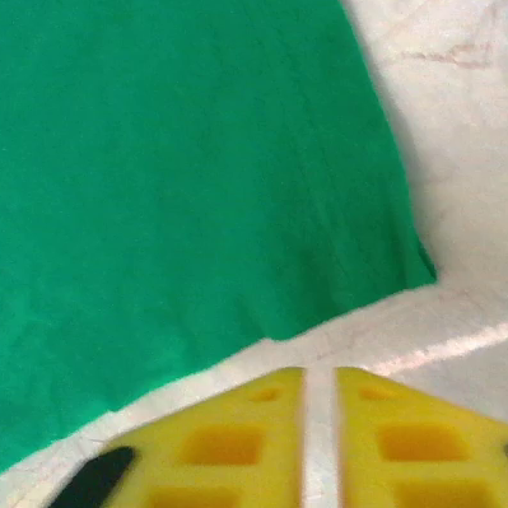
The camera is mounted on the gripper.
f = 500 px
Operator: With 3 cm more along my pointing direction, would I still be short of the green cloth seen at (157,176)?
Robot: Yes
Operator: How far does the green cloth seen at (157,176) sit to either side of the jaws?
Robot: Best guess: 4 cm left.
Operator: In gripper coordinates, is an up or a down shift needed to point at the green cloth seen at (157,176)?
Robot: The gripper should go up.
